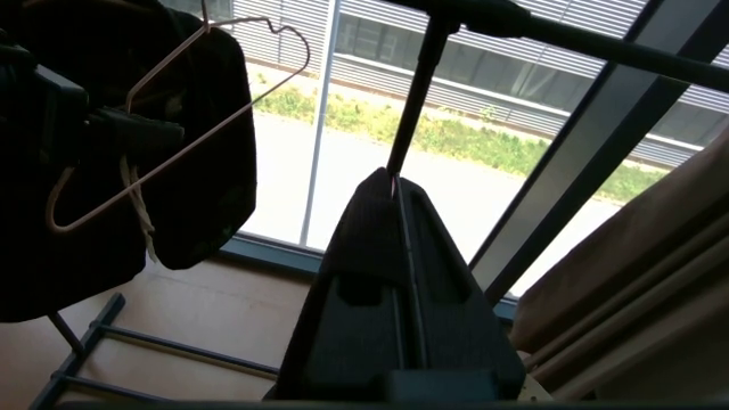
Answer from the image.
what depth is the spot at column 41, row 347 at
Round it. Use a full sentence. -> The distance between the lens and the spot at column 41, row 347 is 1.10 m.
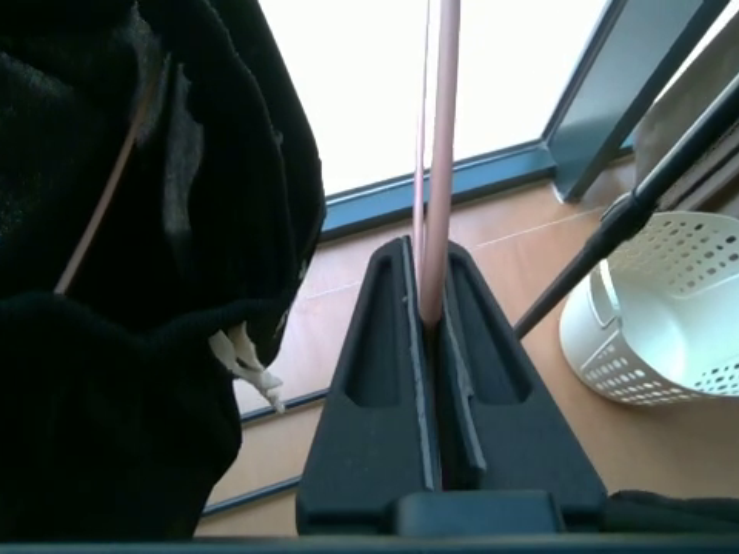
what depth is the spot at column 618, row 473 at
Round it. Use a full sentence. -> The distance between the lens and the spot at column 618, row 473 is 1.12 m.
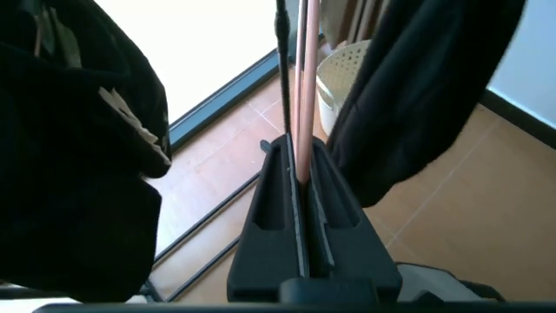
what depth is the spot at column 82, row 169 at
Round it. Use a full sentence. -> The distance between the lens and the spot at column 82, row 169 is 0.33 m.
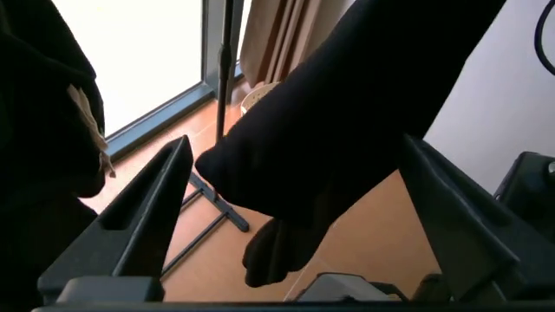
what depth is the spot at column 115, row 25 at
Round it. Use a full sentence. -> The distance between the lens and the spot at column 115, row 25 is 1.14 m.
